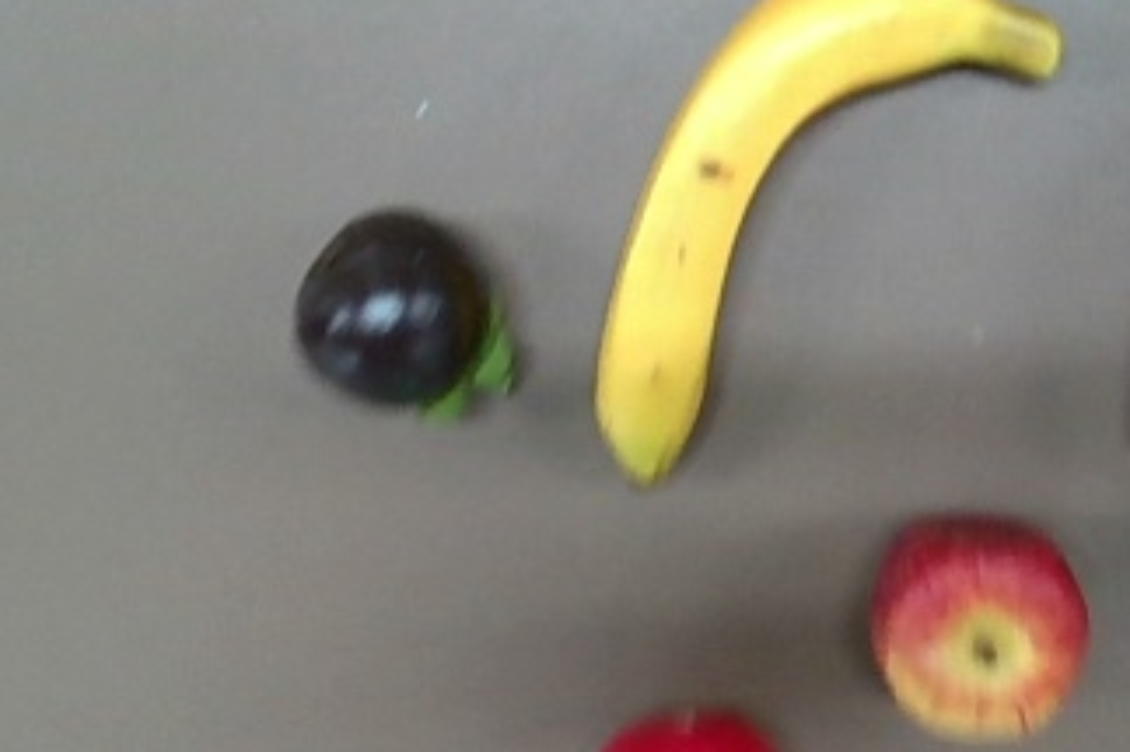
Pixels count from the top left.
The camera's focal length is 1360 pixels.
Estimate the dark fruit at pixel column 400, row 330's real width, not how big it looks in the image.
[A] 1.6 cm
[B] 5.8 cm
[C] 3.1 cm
[B] 5.8 cm
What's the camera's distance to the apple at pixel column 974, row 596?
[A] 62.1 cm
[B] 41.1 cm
[B] 41.1 cm
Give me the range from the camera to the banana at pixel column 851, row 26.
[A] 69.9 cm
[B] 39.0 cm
[B] 39.0 cm
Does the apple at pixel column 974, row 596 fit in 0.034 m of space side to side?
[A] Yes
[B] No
[B] No
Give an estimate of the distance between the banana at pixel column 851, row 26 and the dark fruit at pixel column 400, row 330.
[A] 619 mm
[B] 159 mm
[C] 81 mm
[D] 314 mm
[B] 159 mm
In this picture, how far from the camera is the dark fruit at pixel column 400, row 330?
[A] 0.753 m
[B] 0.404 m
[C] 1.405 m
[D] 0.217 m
[B] 0.404 m
